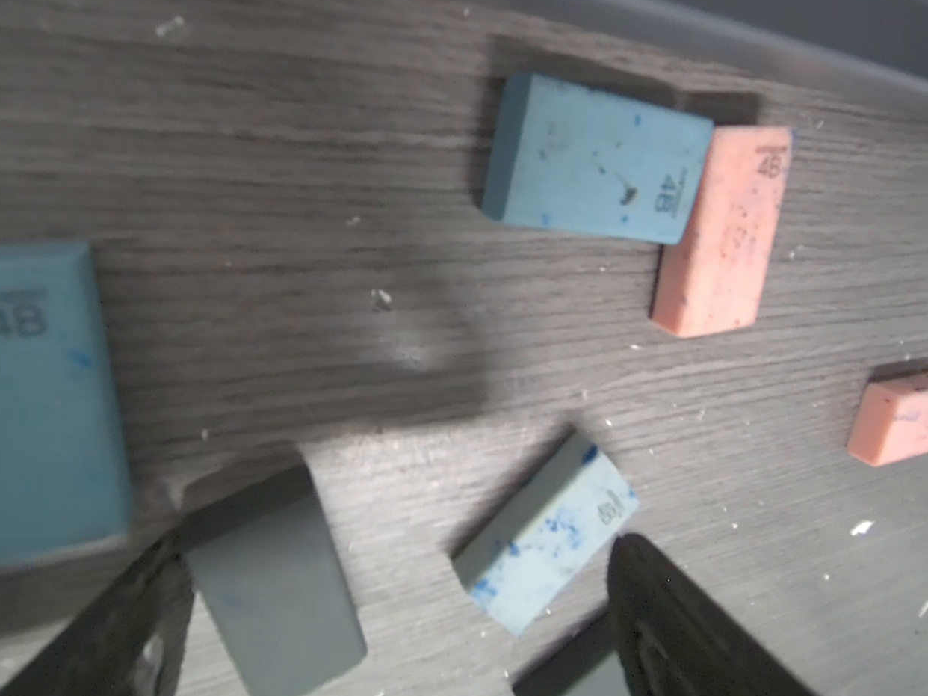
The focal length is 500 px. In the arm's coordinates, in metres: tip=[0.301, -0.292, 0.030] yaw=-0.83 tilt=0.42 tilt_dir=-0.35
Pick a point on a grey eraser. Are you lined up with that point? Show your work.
Grey eraser: pixel (275, 597)
Spot straight below the gripper: (366, 515)
Offset right in the image ≈ -0.022 m
Offset up in the image ≈ -0.006 m
Image right, in the arm's axes = (cos(yaw), sin(yaw)) = (cos(-0.83), sin(-0.83)) = (0.675, -0.738)
Image up, in the arm's axes = (-sin(yaw), cos(yaw)) = (0.738, 0.675)
Move = offset right × image right + offset up × image up = -0.022 × (0.675, -0.738) + (-0.006) × (0.738, 0.675) = (-0.019, 0.012) m
Goal = tip + move = (0.301, -0.292) + (-0.019, 0.012) = (0.282, -0.280) m
Distance to move = √((-0.019)² + 0.012²) = 0.022 m
Lined up (within 0.02 m)? 0.022 ≥ 0.02, so no
